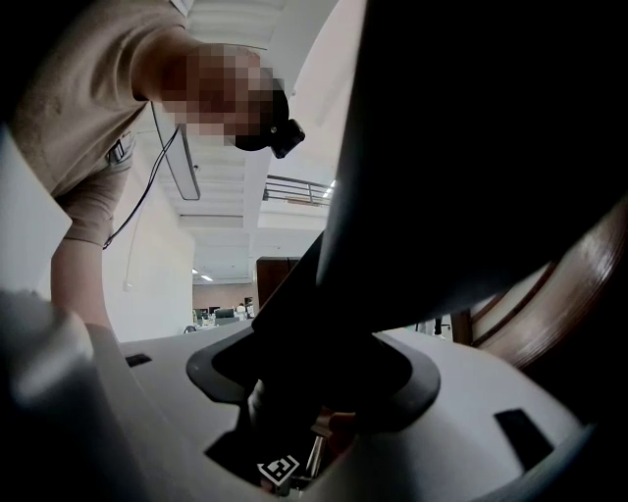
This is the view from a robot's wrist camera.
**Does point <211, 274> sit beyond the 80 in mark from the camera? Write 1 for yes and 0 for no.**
1

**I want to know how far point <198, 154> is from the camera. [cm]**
112.4 cm.

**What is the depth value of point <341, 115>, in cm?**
287.2 cm.

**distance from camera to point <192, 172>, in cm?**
99.7 cm.

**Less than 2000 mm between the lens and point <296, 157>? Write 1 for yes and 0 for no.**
0

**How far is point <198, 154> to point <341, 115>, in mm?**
3462 mm.

